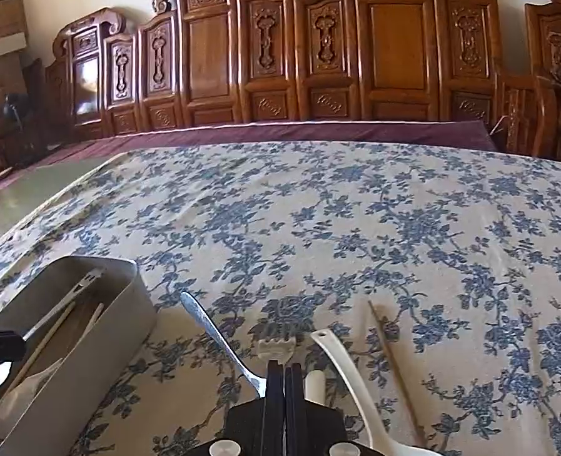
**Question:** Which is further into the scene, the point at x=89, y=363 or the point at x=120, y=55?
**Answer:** the point at x=120, y=55

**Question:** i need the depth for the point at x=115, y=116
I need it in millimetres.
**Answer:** 1639 mm

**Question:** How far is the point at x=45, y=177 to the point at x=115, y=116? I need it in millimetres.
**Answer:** 907 mm

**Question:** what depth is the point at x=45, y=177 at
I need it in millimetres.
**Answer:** 842 mm

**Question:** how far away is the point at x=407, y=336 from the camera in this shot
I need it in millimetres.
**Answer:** 274 mm

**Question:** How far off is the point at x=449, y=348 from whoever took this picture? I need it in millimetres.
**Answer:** 256 mm

